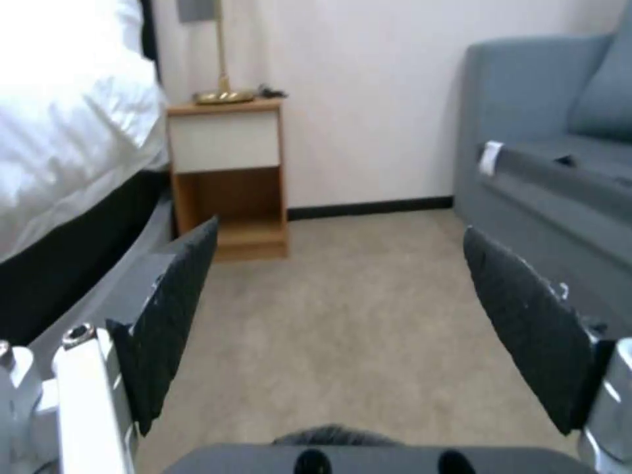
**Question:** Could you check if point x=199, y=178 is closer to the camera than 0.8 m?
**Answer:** No.

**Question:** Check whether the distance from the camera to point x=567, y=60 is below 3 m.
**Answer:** Yes.

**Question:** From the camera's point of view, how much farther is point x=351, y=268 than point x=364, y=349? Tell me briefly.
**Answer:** 0.339 m behind.

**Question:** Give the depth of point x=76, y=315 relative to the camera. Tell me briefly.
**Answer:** Looks like 0.643 m.

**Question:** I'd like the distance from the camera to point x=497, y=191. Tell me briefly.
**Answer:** Close to 1.198 m.

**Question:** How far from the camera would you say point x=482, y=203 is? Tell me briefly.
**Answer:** Approximately 1.318 m.

